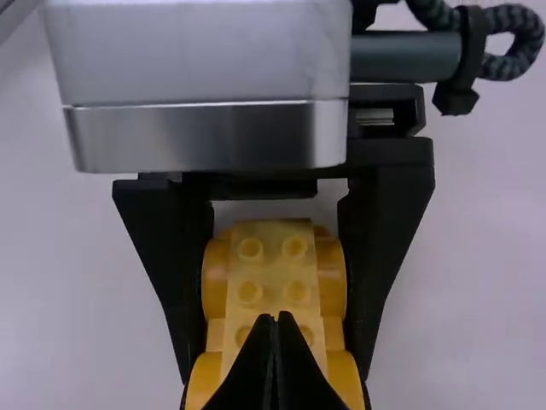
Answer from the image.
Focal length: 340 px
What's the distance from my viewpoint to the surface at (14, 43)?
About 30 cm.
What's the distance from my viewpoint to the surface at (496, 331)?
About 14 cm.
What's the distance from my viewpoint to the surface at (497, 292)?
About 15 cm.
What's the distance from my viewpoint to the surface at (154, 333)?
About 15 cm.
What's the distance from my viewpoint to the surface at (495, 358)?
About 13 cm.
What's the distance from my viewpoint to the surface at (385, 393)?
About 13 cm.
